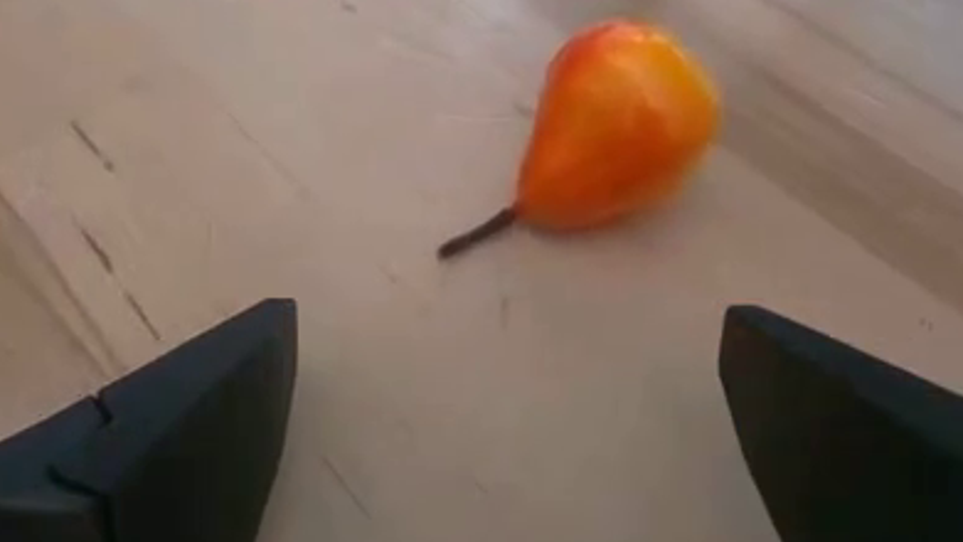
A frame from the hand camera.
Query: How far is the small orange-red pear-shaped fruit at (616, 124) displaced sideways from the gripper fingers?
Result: Close to 0.015 m right.
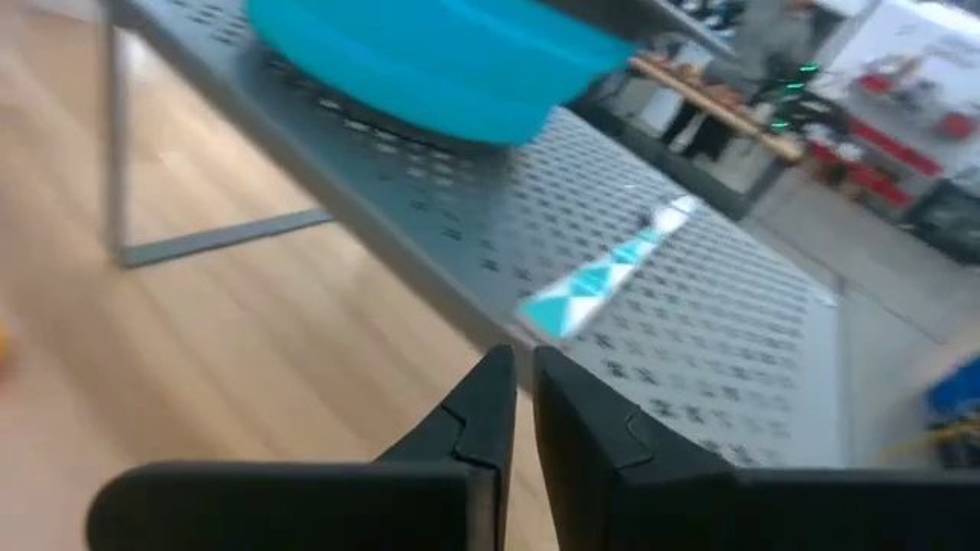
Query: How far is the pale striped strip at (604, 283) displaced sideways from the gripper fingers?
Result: Close to 0.030 m right.
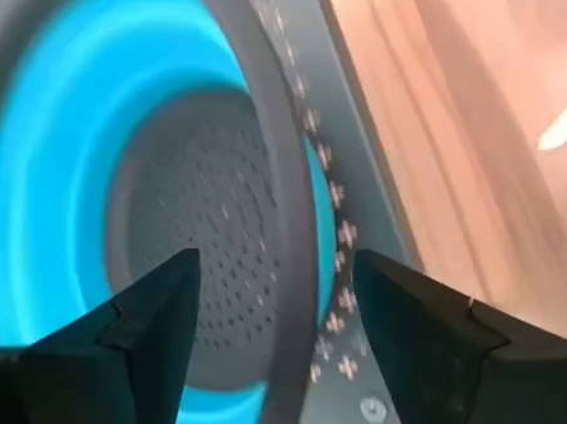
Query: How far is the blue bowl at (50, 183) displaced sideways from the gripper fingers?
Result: Close to 0.107 m left.
